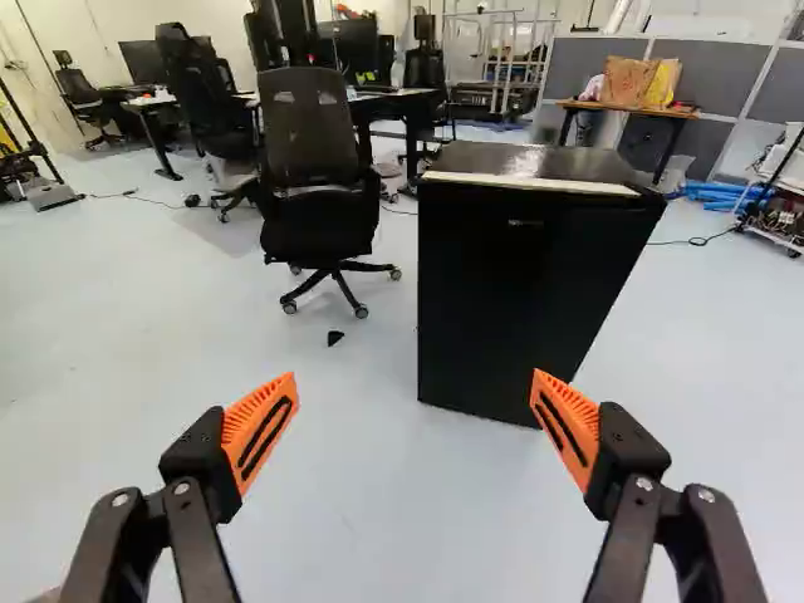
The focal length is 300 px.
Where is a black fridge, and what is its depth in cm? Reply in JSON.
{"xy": [521, 294], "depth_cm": 70.7}
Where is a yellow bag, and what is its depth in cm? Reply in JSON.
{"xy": [663, 82], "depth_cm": 215.5}
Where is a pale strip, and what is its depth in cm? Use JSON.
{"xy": [528, 185], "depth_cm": 57.5}
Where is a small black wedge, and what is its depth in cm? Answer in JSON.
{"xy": [336, 339], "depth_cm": 135.3}
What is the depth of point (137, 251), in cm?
204.5
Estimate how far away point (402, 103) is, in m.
2.030
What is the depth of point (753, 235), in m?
2.118
